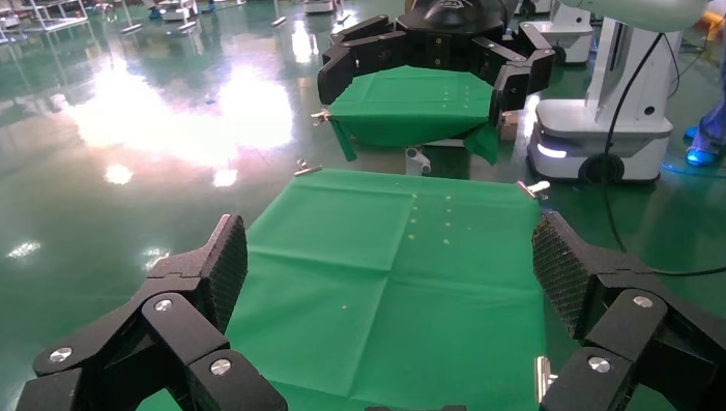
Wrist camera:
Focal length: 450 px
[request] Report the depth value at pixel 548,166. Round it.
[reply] Around 233 centimeters
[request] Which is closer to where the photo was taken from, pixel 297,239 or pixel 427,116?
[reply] Pixel 297,239
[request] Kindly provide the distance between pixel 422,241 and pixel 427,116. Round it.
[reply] Around 82 centimeters
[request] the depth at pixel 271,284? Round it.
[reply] Around 80 centimeters
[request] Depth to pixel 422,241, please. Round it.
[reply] Around 89 centimeters
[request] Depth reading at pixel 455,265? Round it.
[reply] Around 84 centimeters
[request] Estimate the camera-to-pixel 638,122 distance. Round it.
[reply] Around 209 centimeters
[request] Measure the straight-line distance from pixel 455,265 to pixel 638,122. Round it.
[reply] Around 175 centimeters
